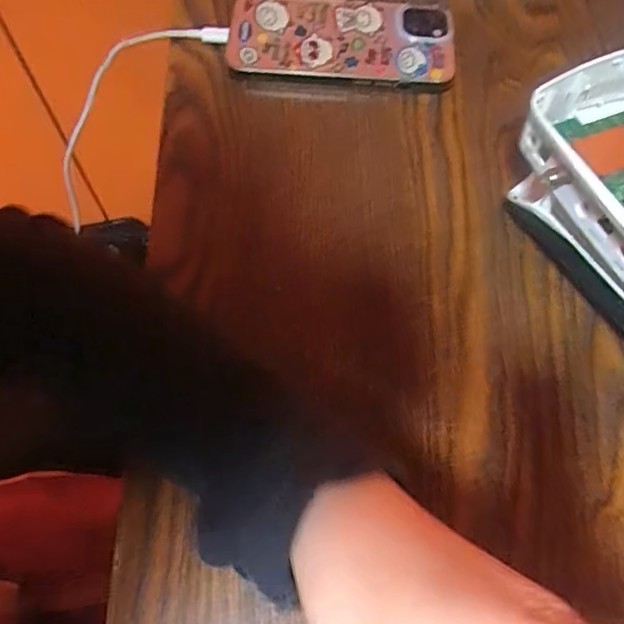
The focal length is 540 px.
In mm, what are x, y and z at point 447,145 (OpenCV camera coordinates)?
(82, -100, 331)

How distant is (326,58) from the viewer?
350mm

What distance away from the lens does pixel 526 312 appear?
28.6 cm

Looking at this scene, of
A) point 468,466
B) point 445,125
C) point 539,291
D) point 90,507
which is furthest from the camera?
point 90,507

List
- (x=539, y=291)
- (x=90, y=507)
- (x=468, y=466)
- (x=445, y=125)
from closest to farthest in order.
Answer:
1. (x=468, y=466)
2. (x=539, y=291)
3. (x=445, y=125)
4. (x=90, y=507)

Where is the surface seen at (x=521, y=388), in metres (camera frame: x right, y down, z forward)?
(0.106, 0.038, 0.268)

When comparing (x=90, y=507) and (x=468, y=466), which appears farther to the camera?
(x=90, y=507)

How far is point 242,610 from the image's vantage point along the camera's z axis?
0.726ft

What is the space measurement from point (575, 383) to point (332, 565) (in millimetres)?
180

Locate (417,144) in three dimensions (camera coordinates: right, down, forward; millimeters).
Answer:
(64, -101, 332)

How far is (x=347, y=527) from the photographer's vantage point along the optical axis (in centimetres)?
14.9

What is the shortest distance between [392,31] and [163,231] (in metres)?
0.198

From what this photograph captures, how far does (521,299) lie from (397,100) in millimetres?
149

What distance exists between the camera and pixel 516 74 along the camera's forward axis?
1.169 ft

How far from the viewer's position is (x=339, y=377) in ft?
0.891

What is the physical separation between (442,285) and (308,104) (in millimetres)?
153

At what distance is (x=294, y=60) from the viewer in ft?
1.146

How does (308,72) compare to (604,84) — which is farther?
(308,72)

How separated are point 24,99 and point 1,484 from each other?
1.794ft

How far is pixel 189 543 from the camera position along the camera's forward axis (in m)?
0.235

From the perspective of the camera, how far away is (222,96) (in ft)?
1.144

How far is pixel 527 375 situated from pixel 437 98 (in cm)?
18.5
